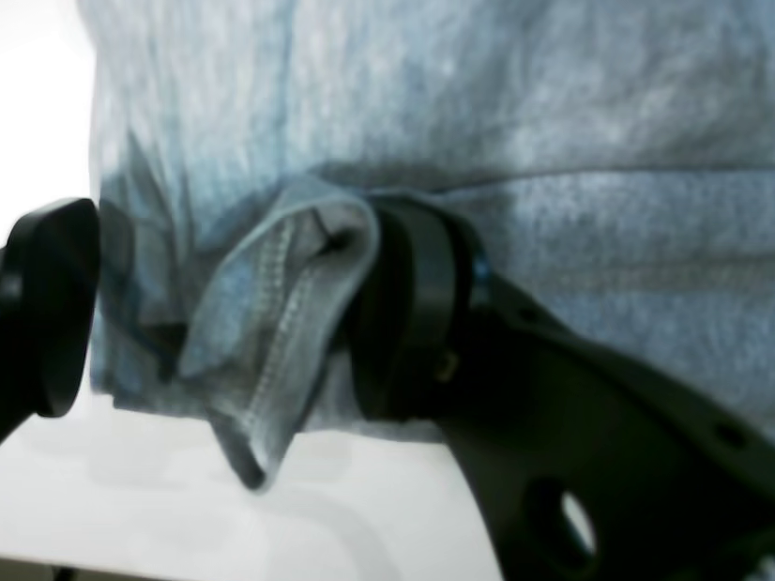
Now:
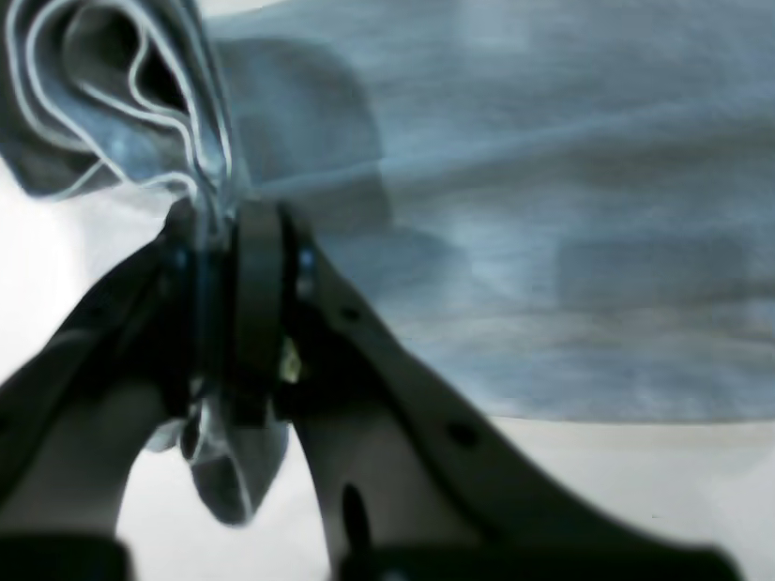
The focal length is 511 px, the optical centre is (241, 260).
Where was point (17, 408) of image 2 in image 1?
on the gripper
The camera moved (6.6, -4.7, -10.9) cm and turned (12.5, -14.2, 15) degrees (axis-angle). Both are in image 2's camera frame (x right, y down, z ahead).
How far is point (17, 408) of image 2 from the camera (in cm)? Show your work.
Match in image 1: it moves with the camera, so can't triangulate
Depth by eye ~ 6.5 cm
